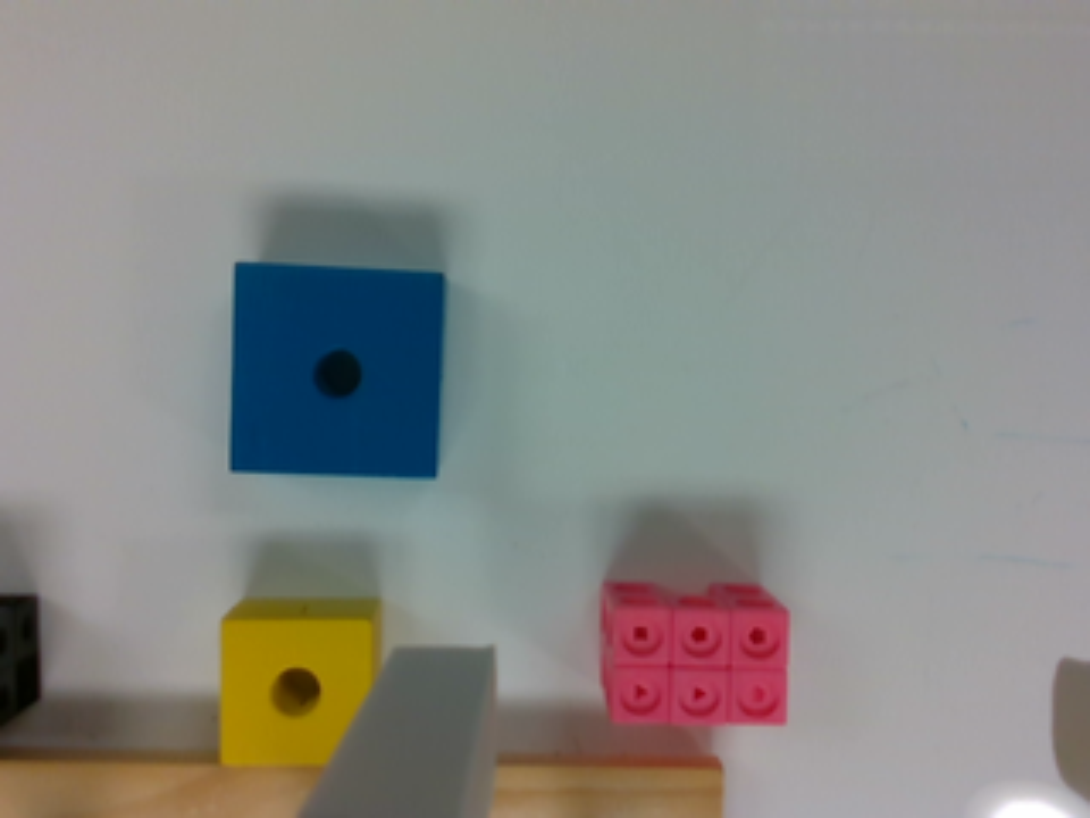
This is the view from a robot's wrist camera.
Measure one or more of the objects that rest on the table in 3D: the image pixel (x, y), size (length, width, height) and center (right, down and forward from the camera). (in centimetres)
- pink plastic block: [635, 615]; [2.2, 2.1, 3.9]; [3.2, 7.4, 36.9] cm
- pink plastic block: [761, 625]; [2.3, 2.1, 4.0]; [7.0, 7.5, 37.0] cm
- blue cube block: [335, 369]; [6.9, 6.9, 2.8]; [-7.0, -1.4, 36.5] cm
- yellow cube block: [294, 673]; [5.2, 5.2, 2.9]; [-8.3, 9.4, 37.1] cm

